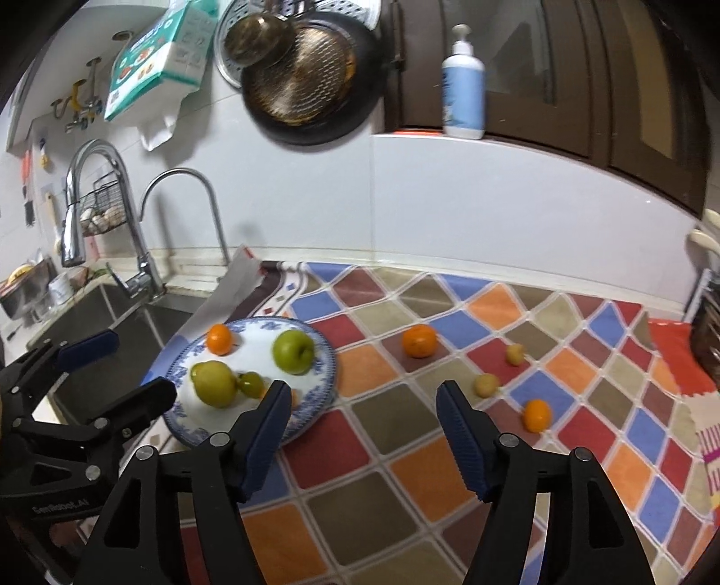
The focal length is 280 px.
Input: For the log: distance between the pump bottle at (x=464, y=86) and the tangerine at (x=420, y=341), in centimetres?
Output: roughly 35.0 cm
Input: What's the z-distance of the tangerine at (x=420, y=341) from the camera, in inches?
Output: roughly 12.1 in
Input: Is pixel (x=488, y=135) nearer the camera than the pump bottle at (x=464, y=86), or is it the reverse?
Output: the pump bottle at (x=464, y=86)
